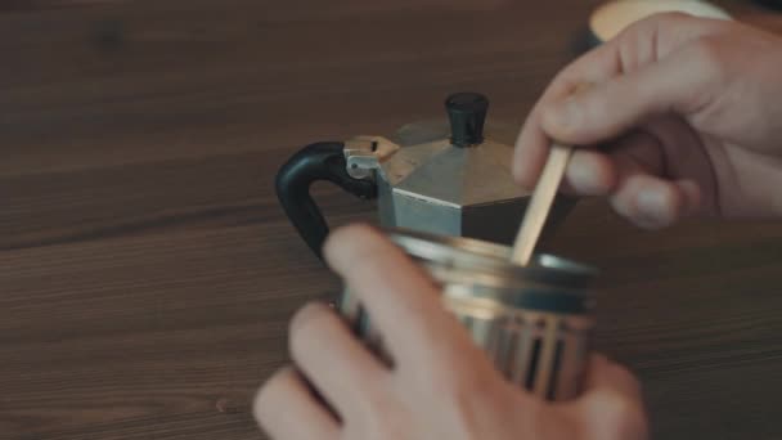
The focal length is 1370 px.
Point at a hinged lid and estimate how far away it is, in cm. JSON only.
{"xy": [455, 157], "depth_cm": 69.9}
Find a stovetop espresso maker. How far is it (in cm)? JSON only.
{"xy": [421, 178], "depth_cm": 68.9}
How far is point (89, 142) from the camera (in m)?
0.890
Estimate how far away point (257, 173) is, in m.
0.845
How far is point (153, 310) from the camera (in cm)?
72.3
